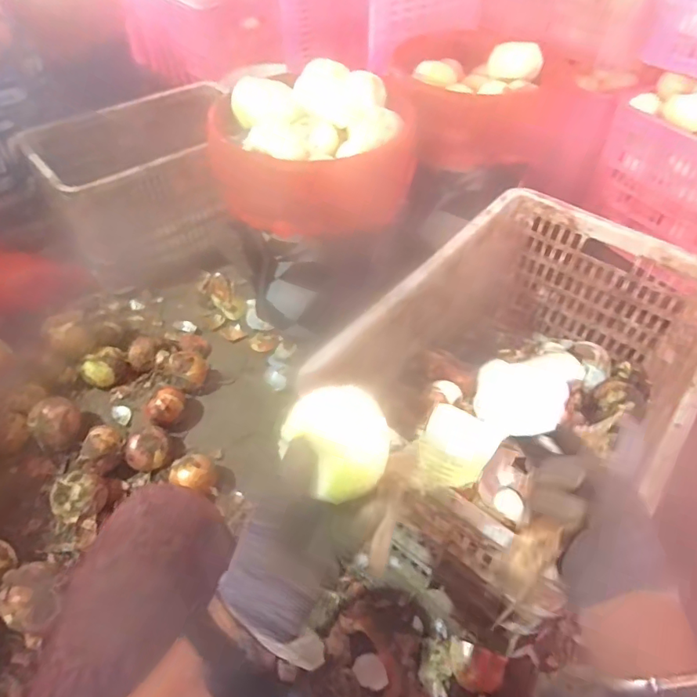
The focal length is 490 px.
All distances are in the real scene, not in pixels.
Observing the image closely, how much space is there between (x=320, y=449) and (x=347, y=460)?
0.020m

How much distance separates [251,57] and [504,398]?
1543 mm

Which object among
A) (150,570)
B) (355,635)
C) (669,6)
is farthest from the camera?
(669,6)

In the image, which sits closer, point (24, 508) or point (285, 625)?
point (285, 625)

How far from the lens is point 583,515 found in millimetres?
339

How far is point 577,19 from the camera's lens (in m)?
0.983

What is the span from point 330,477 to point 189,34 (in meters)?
1.563

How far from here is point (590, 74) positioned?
1053 mm

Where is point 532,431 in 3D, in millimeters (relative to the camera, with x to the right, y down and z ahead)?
(139, 63, 374)

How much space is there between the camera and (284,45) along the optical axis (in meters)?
1.269

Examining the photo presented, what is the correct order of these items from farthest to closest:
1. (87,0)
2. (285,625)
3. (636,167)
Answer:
1. (87,0)
2. (636,167)
3. (285,625)

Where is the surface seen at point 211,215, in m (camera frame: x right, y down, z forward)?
(-0.328, -0.319, 1.188)

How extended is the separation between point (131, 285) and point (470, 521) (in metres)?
1.032

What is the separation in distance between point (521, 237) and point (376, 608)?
63.1cm

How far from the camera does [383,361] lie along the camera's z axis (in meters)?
0.711

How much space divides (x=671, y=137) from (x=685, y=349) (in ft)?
1.510

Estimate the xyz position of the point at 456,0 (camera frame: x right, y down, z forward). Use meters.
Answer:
(0.215, -0.696, 0.989)

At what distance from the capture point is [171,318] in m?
1.132

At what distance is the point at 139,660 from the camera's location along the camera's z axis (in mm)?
368

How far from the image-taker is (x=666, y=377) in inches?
30.71

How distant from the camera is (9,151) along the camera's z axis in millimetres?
1062

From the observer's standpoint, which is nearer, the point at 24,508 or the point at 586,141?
the point at 24,508
